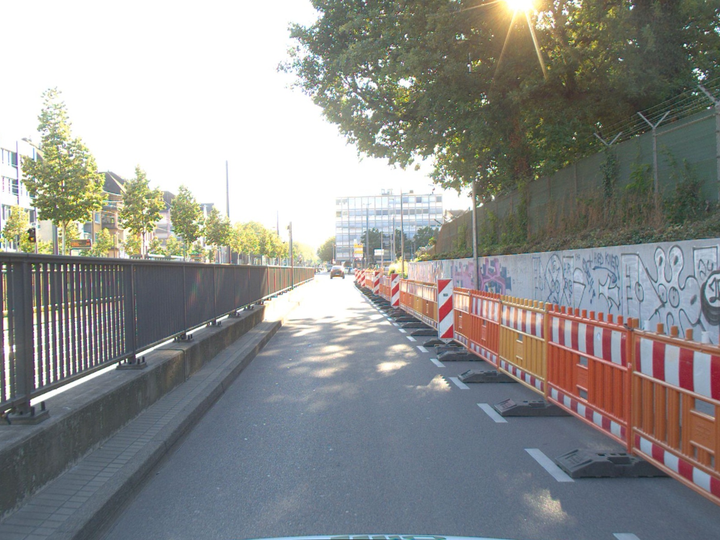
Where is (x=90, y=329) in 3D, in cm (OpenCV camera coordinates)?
(-217, 46, 583)

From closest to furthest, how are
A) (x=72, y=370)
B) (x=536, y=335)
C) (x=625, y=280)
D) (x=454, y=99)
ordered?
(x=72, y=370) < (x=536, y=335) < (x=625, y=280) < (x=454, y=99)

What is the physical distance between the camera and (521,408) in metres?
7.55

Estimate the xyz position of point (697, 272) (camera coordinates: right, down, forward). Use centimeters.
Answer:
(459, 4, 995)

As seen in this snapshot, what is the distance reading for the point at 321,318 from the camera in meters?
21.3

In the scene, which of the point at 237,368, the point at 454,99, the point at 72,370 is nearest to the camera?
the point at 72,370

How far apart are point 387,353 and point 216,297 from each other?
3121 millimetres

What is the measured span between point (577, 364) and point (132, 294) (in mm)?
4327

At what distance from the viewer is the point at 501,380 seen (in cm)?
973

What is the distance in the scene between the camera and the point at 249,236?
73.3 m

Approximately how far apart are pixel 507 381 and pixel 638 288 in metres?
3.52

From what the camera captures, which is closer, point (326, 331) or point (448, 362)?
point (448, 362)

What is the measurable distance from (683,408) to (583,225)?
14.6 metres

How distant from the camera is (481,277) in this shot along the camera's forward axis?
24.6 m

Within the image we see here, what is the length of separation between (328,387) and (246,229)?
65182mm

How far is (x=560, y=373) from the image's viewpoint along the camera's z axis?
742cm

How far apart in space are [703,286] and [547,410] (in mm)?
3754

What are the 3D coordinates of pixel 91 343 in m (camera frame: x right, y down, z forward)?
(-2.17, 0.57, 5.85)

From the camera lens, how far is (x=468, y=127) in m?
19.6

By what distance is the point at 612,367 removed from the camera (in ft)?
20.0

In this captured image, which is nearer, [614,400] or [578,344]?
[614,400]

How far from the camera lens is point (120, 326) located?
259 inches

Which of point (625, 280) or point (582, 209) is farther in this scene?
point (582, 209)
